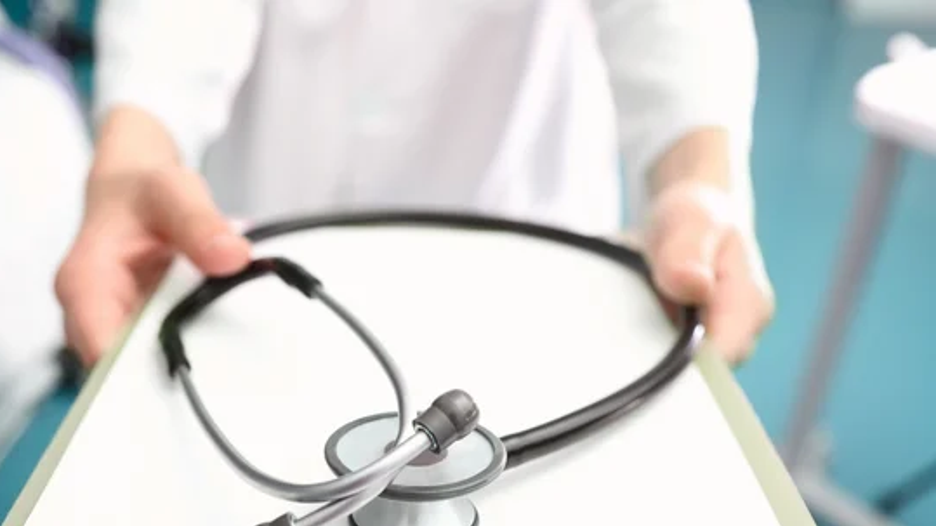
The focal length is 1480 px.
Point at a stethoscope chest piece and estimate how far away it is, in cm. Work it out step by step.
Position in the image: (417, 483)
Opposite edges: (325, 459), (490, 483)
Apparent size = √((490 - 325)² + (483 - 459)²) = 167 px
Real size ≈ 4.5 cm
Depth = focal length × real size / apparent size = 1480 × 4.5 / 167 = 39.9 cm
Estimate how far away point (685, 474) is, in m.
0.431
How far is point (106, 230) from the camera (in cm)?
55.0
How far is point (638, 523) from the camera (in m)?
0.412
